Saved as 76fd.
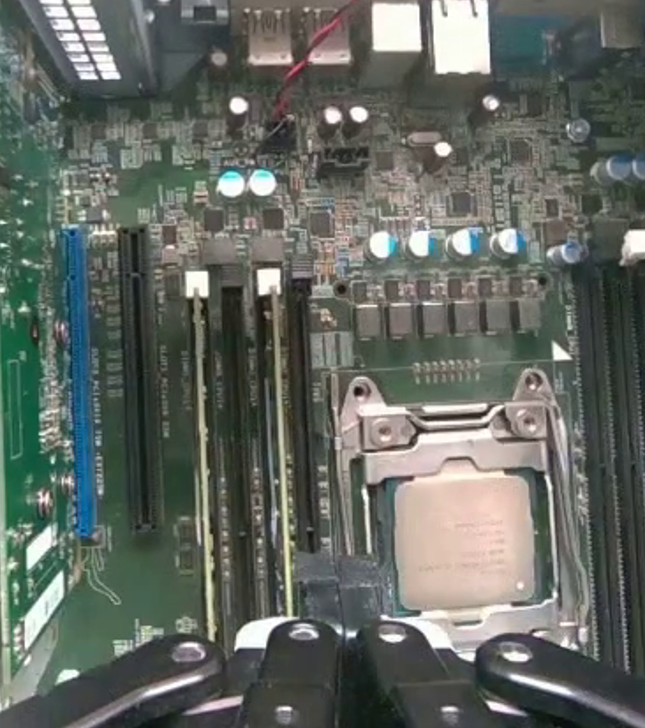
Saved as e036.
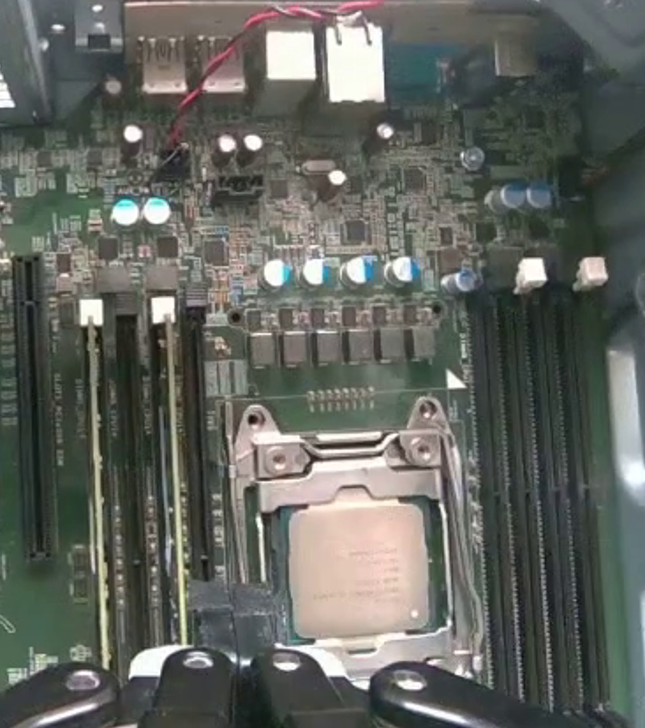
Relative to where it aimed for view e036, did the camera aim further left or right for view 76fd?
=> Left
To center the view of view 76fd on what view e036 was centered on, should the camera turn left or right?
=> Right
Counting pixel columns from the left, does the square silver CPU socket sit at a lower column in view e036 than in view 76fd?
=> Yes
